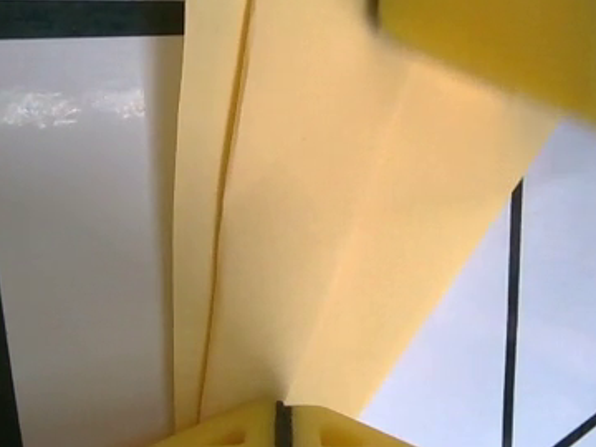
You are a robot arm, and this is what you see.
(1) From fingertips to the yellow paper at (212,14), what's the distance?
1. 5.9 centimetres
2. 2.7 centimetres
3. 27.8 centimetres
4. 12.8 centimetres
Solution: 1. 5.9 centimetres
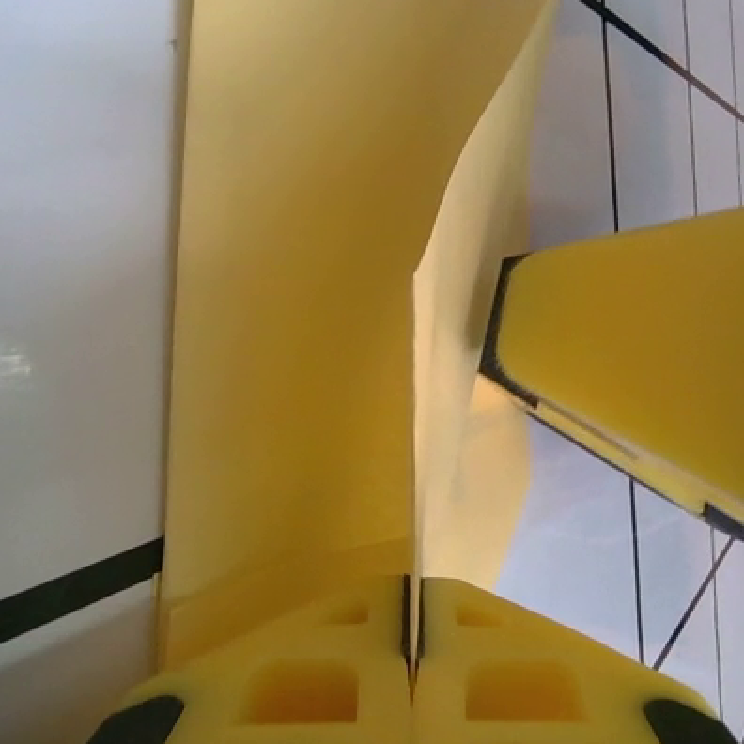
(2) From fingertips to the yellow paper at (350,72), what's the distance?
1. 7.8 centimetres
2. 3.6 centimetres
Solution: 1. 7.8 centimetres
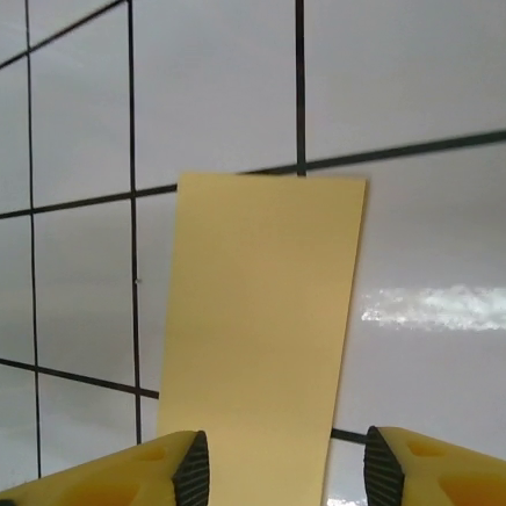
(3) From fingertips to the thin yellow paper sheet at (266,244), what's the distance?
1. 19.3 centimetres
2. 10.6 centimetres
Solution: 2. 10.6 centimetres
